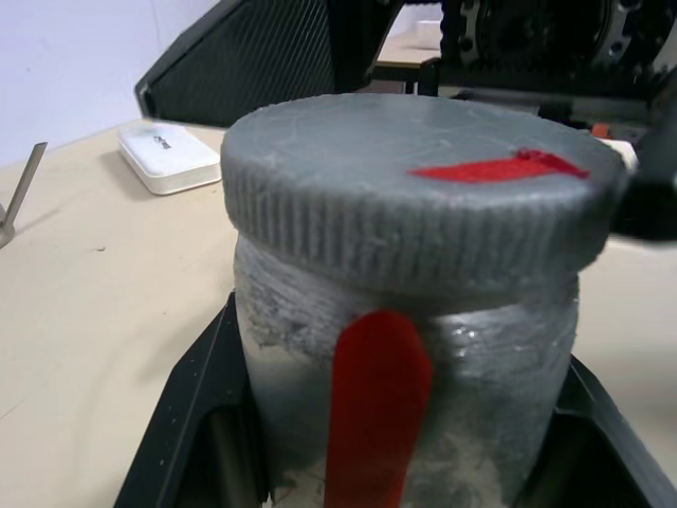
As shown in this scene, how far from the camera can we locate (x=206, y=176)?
0.399 metres

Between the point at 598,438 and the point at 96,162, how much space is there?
1.765 ft

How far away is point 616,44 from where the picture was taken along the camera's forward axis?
9.9 centimetres

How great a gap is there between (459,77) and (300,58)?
0.047m

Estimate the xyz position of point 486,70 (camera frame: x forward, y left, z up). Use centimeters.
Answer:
(11.5, -4.1, 5.2)

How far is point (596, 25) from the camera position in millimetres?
99

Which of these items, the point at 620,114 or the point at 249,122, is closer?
the point at 249,122

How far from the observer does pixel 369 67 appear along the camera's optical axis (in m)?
0.126

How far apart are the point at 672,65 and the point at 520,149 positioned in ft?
0.210

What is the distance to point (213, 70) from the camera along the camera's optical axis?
8.7cm

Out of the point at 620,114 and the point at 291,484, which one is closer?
the point at 291,484

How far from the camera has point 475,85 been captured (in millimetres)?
117

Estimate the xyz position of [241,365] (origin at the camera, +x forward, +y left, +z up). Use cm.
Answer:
(6.5, 1.5, -1.7)

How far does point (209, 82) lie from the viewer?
0.088m

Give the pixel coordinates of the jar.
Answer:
(413,350)

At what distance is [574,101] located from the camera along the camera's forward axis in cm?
10.5
